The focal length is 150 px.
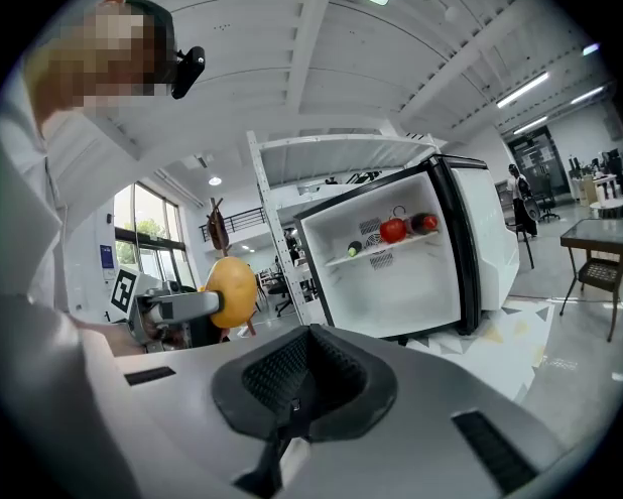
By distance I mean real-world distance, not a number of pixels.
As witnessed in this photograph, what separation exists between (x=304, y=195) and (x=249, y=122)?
1.406 meters

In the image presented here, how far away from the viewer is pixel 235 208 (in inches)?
226.88

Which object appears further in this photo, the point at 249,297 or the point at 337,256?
the point at 337,256

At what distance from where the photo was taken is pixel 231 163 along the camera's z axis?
13.985 feet

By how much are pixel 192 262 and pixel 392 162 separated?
260.00 inches

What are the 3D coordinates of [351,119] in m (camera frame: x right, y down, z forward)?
(0.545, -1.769, 1.667)

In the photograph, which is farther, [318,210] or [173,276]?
[173,276]

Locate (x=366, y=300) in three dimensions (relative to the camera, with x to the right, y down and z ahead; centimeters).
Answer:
(23.2, 21.7, 60.5)

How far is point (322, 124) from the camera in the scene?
1.623 meters

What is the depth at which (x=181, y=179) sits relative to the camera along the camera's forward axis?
3874 mm

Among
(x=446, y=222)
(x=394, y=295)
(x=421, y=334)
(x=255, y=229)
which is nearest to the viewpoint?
(x=446, y=222)

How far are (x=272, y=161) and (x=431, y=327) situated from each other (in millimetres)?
1268

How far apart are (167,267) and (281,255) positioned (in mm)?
5204

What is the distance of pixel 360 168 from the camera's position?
162.0 cm

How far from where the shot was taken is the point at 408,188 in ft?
1.264

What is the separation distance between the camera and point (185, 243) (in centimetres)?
485.5

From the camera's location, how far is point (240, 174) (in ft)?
16.611

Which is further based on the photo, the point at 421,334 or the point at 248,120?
the point at 248,120

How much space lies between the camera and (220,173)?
451.1cm

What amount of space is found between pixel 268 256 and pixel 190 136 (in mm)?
4963

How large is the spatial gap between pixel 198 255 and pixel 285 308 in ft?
16.062

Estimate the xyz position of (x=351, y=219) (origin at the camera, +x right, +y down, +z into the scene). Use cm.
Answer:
(15.9, -12.0, 58.9)

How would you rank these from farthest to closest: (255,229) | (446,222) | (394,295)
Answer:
(255,229) → (394,295) → (446,222)
